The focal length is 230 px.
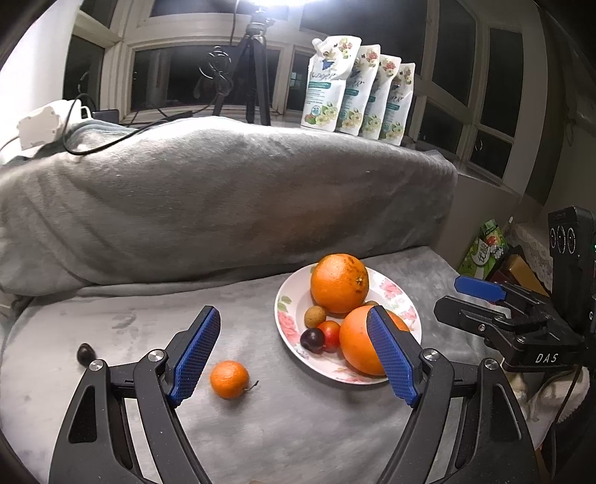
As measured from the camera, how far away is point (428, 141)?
128.7cm

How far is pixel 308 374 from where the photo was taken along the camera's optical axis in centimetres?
21.0

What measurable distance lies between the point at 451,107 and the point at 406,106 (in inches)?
51.84

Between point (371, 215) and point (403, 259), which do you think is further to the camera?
point (403, 259)

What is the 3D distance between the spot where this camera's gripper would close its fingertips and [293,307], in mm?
134

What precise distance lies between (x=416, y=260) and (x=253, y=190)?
0.34 metres

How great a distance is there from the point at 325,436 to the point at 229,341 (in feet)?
0.47

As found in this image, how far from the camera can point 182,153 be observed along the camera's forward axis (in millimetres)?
189

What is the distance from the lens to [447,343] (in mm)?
246

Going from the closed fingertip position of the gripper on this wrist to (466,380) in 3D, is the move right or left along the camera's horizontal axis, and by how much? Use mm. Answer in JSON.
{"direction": "right", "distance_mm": 64}

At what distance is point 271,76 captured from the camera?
80.1 cm

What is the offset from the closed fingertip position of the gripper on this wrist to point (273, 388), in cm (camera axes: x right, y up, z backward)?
(-1.9, -10.3, -6.2)

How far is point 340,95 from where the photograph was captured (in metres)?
0.37

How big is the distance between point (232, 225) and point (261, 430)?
0.21m

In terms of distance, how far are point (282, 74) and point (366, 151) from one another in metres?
0.82

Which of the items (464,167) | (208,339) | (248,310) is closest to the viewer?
(208,339)

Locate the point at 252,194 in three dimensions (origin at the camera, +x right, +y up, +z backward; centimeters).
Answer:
(-4.4, 5.6, -23.5)

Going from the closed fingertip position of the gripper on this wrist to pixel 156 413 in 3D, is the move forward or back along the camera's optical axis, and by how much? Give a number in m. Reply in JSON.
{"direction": "back", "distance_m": 0.086}

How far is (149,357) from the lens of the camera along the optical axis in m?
0.07

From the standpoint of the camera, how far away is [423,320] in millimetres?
283

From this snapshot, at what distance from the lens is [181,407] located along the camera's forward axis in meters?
0.16

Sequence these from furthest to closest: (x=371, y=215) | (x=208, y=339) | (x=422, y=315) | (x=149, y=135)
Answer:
(x=371, y=215)
(x=422, y=315)
(x=149, y=135)
(x=208, y=339)

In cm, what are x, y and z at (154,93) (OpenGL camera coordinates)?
(-58.8, 64.9, -66.5)

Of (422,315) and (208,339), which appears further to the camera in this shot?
(422,315)

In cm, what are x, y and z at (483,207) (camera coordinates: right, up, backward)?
(59.0, 12.4, -52.3)

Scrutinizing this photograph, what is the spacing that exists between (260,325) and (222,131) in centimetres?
21.7

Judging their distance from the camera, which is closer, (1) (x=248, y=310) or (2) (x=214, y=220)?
(2) (x=214, y=220)
